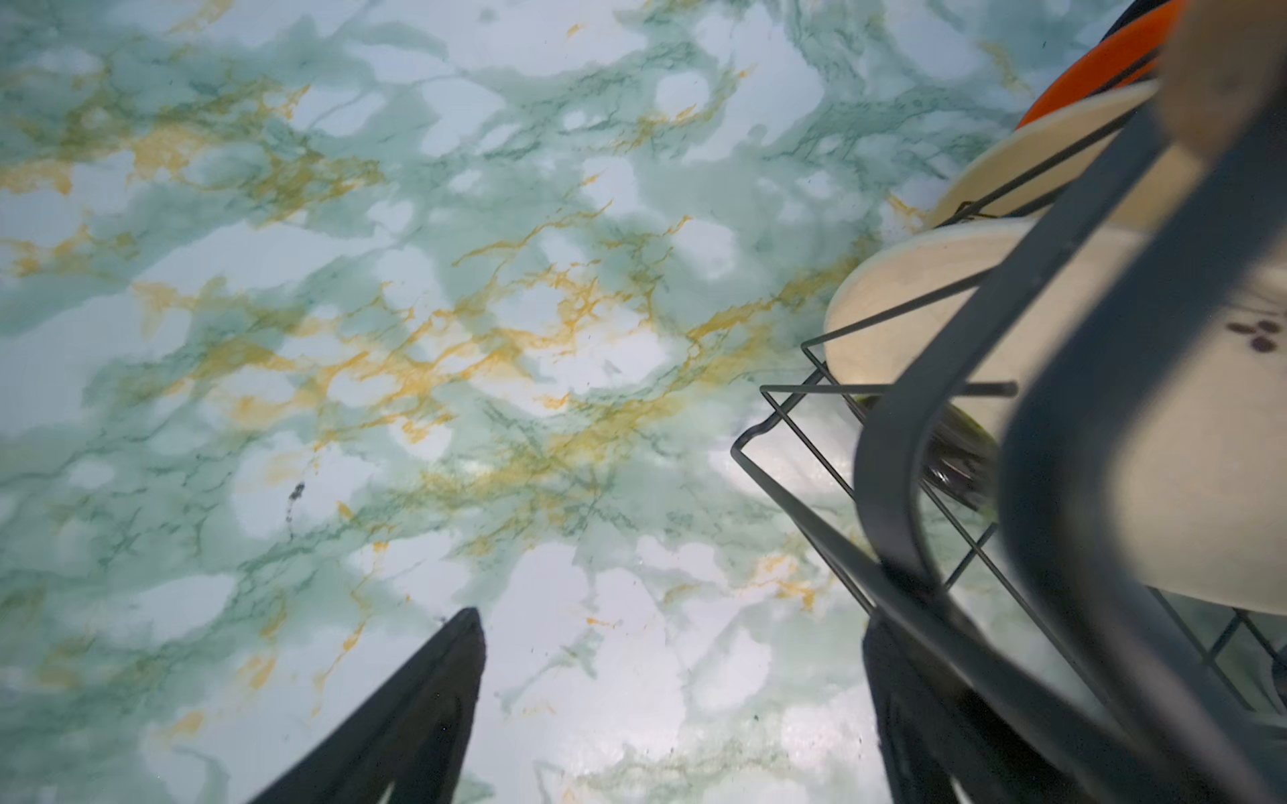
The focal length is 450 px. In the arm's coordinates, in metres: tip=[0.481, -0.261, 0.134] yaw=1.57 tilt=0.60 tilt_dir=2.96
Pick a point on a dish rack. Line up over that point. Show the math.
Dish rack: pixel (895, 584)
Spot straight below the gripper: (635, 524)
Offset right in the picture ≈ 0.037 m
Offset up in the picture ≈ 0.015 m (measured in the arm's xy plane; from this camera angle, the point appears below the landing spot)
Picture right, in the arm's axes = (cos(yaw), sin(yaw)) = (cos(1.57), sin(1.57)) = (0.001, 1.000)
Picture up, in the arm's axes = (-sin(yaw), cos(yaw)) = (-1.000, 0.001)
Move = offset right * picture right + offset up * picture up = 0.037 * (0.001, 1.000) + 0.015 * (-1.000, 0.001) = (-0.015, 0.037) m
New position = tip + move = (0.481, -0.261) + (-0.015, 0.037) = (0.466, -0.224) m
Distance to move = sqrt((-0.015)^2 + 0.037^2) = 0.040 m
Lined up to begin with (within 0.02 m)? 0.040 >= 0.02, so no
